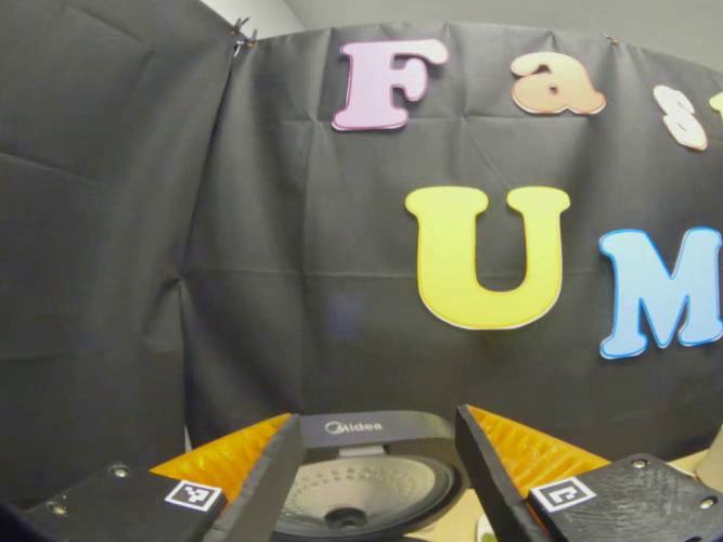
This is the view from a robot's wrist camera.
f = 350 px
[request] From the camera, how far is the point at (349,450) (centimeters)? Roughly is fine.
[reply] Looks like 23cm.
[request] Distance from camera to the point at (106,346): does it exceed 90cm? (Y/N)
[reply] N.
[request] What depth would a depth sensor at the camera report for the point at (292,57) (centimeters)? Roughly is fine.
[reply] Approximately 85cm.
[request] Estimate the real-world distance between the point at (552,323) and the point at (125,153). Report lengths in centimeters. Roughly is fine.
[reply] That's roughly 102cm.
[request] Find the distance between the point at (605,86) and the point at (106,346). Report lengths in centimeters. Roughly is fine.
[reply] I'd say 141cm.
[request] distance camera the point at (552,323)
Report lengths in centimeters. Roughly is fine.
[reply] It's 64cm away.
